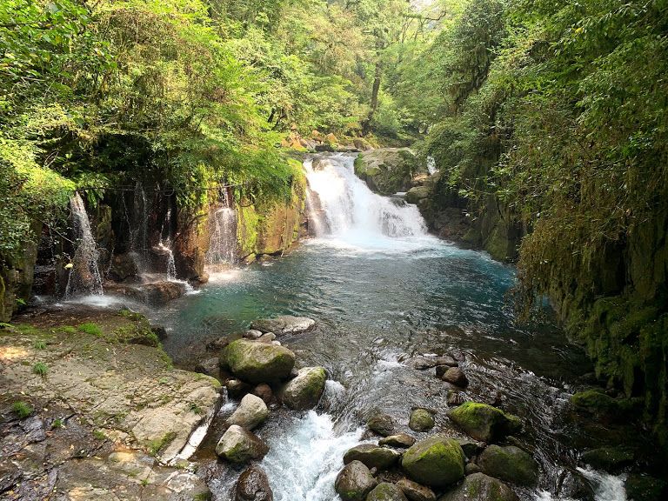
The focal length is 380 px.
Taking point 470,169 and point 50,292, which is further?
point 470,169

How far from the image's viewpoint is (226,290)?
11.9m

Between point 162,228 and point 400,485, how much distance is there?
392 inches

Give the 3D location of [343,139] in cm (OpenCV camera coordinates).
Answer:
(73, -886, 3041)

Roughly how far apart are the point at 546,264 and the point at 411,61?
29.7m

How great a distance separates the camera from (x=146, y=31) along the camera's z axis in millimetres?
8828

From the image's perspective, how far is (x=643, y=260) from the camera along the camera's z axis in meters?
6.01

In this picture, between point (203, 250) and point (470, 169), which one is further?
point (470, 169)

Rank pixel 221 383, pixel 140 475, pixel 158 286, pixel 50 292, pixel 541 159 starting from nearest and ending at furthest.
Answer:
pixel 140 475 < pixel 541 159 < pixel 221 383 < pixel 50 292 < pixel 158 286

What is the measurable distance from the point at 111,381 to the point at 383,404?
14.4ft

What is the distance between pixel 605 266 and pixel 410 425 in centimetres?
478

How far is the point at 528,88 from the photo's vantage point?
8852 mm

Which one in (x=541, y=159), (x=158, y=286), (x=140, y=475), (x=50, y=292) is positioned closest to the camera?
(x=140, y=475)

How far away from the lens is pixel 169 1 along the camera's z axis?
9.05m

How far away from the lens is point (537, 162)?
5.90 m

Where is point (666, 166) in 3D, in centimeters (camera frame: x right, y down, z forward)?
(326, -82, 373)

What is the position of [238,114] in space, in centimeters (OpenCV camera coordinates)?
(-272, -389, 1088)

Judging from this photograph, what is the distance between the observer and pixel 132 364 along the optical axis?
642 cm

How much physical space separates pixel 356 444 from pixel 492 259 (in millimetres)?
12901

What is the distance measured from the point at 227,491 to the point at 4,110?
670cm

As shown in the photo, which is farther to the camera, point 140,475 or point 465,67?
point 465,67

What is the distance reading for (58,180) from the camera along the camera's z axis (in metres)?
7.10

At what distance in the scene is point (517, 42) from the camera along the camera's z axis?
34.4 feet
